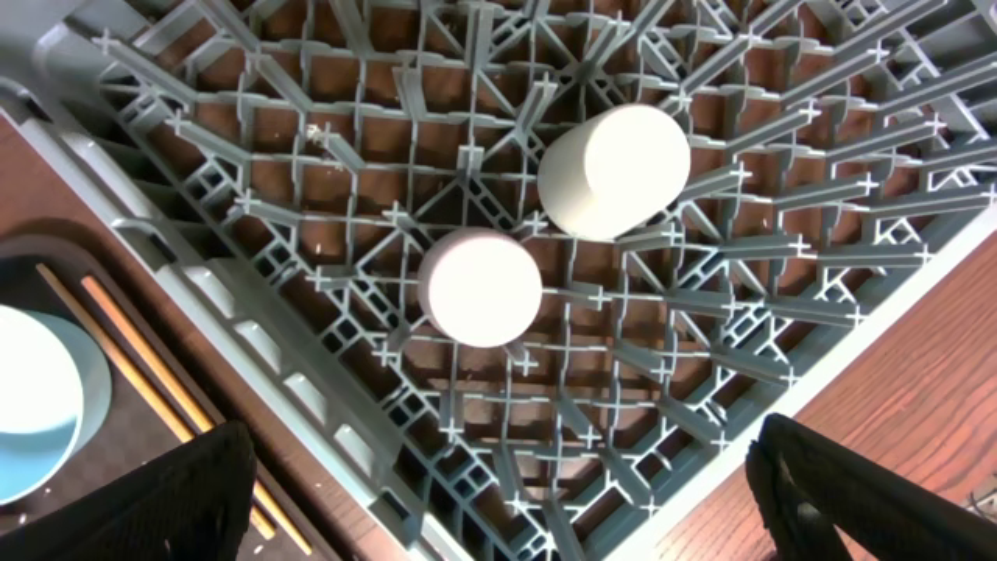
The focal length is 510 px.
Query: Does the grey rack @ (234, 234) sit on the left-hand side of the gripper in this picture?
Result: yes
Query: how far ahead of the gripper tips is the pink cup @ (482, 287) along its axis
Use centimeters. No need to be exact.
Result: 15
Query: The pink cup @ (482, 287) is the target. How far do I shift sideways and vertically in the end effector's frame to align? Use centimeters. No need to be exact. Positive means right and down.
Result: -1, 4
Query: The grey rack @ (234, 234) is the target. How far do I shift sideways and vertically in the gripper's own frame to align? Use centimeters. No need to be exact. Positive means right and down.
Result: -18, 4
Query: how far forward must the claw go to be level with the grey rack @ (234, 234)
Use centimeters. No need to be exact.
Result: 25
